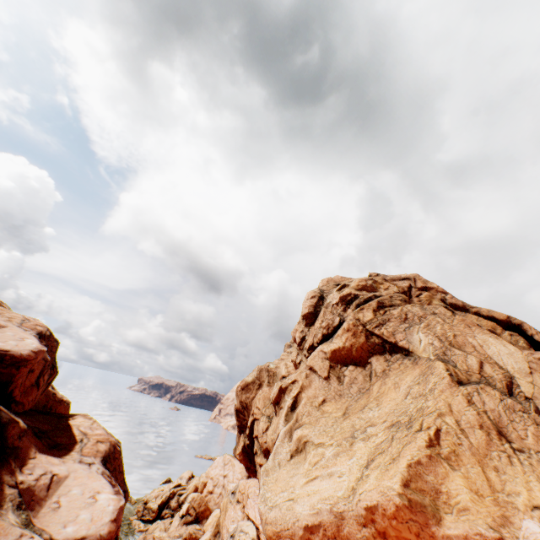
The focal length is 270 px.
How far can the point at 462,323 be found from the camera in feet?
76.5

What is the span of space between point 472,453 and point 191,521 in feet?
140

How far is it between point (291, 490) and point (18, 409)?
25.2 meters

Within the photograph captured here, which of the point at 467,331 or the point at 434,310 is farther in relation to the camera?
the point at 434,310

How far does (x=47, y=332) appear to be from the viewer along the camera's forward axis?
31.2 metres

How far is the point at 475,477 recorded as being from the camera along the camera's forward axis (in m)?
13.3

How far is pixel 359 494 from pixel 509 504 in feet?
22.2

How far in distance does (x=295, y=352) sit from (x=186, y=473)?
41677 millimetres

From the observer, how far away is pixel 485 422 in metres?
15.5

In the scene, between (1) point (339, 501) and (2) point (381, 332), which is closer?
(1) point (339, 501)

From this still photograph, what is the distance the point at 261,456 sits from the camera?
22219mm

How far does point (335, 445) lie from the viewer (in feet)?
53.4

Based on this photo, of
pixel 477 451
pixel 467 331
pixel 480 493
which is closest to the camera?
pixel 480 493

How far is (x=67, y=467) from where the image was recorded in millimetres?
20500

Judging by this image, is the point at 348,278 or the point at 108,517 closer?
the point at 108,517

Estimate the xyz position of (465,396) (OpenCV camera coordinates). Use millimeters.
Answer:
(12038, 7826, 16641)

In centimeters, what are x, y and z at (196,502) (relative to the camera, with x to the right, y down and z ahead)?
(-1110, 3495, 4059)

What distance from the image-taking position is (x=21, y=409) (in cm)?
2414

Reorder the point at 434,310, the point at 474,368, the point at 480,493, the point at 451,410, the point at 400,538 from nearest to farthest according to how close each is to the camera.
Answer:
the point at 400,538, the point at 480,493, the point at 451,410, the point at 474,368, the point at 434,310

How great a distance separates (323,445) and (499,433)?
9.91m

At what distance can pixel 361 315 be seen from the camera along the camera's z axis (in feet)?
78.8

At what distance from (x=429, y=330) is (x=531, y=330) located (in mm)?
14548

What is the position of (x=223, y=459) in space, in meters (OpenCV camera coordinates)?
(-8.34, 33.72, 48.06)
